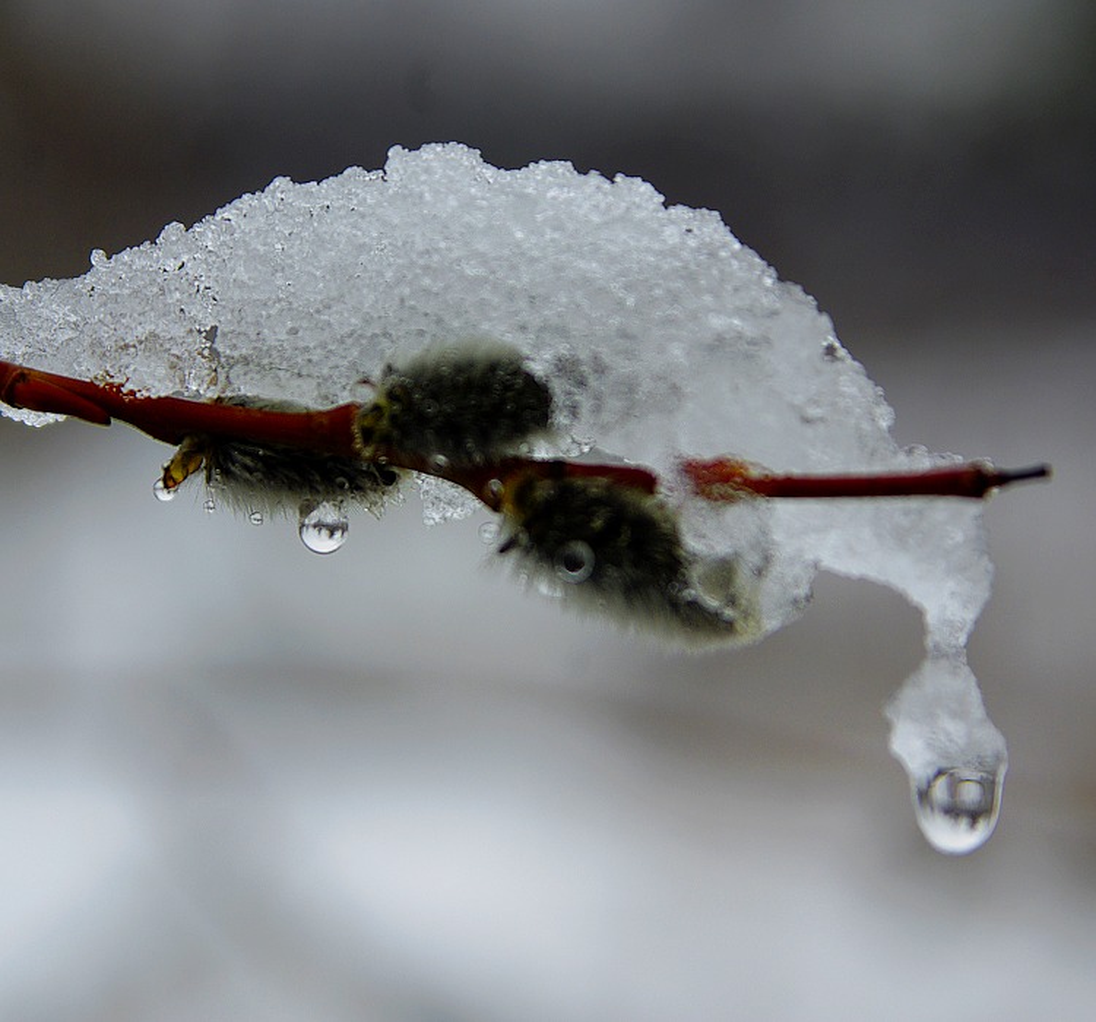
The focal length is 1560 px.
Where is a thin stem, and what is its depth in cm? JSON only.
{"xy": [475, 478], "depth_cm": 7.5}
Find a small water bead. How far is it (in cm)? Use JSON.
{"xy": [959, 809], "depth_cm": 7.7}
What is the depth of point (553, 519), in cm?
7.4
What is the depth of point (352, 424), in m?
0.076
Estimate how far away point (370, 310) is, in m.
0.080
